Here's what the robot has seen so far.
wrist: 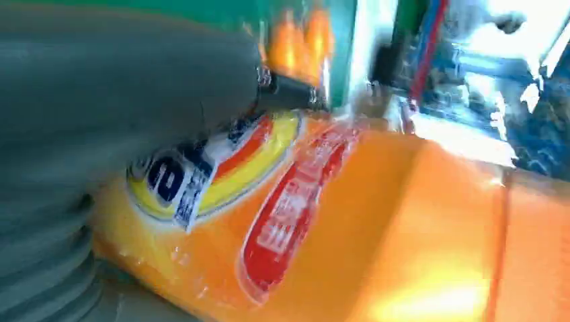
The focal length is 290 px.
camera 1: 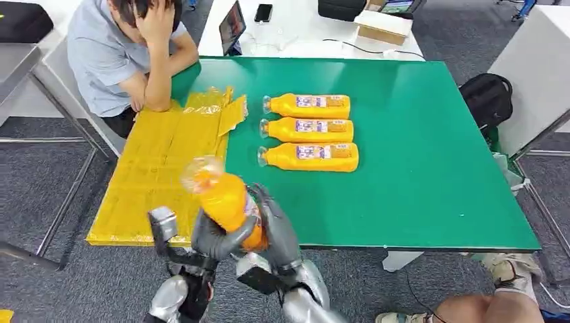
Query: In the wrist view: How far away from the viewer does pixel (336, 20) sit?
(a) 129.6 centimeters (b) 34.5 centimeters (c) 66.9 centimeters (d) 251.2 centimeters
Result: c
